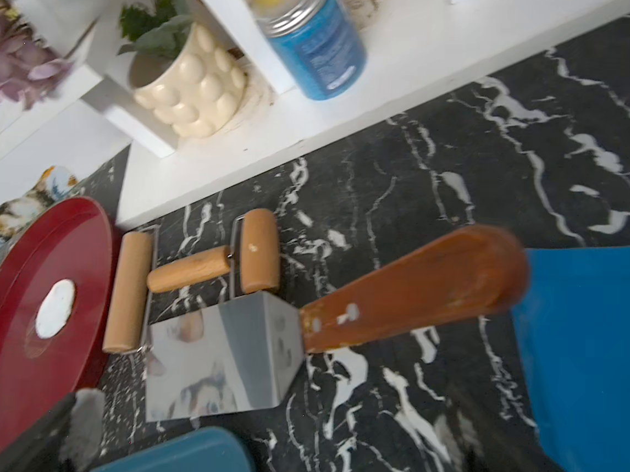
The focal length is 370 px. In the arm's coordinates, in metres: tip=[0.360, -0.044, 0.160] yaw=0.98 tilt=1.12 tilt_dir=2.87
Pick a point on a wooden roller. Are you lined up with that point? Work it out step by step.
Wooden roller: pixel (193, 275)
Spot straight below the gripper: (420, 431)
Error right in the picture ≈ -0.158 m
Error up in the picture ≈ 0.106 m
Picture right, in the arm's axes = (cos(yaw), sin(yaw)) = (cos(0.98), sin(0.98)) = (0.557, 0.830)
Picture up, in the arm's axes = (-sin(yaw), cos(yaw)) = (-0.830, 0.557)
Move = error right × picture right + error up × picture up = -0.158 × (0.557, 0.830) + 0.106 × (-0.830, 0.557) = (-0.176, -0.072) m
Target = tip + move = (0.360, -0.044) + (-0.176, -0.072) = (0.184, -0.116) m
Length of the move = √((-0.176)² + (-0.072)²) = 0.190 m
Lined up (within 0.02 m)? 0.190 ≥ 0.02, so no
